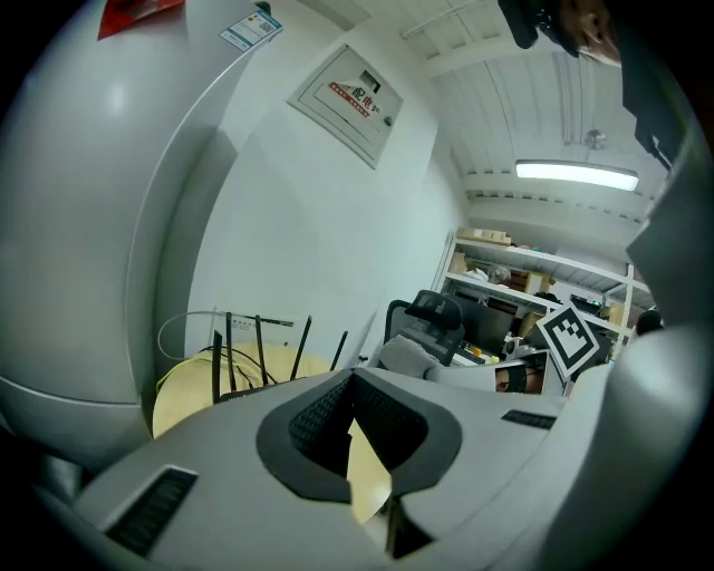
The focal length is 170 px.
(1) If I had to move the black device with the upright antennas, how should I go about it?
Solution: Hold it by its flat body rather than the antennas, and take care not to tug on the attached cables.
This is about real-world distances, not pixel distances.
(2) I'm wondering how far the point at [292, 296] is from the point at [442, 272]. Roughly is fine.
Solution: approximately 6 feet
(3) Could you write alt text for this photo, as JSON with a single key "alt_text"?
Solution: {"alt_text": "Fisheye view over a grey gripper in a white-walled room, with a round wooden surface, an office chair, a black-and-white square marker and cluttered storage shelves."}
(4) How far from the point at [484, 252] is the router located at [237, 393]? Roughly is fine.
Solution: approximately 8 feet
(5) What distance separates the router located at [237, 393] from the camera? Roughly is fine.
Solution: approximately 1 foot
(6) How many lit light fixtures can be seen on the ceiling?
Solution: There is one lit light fixture on the ceiling.
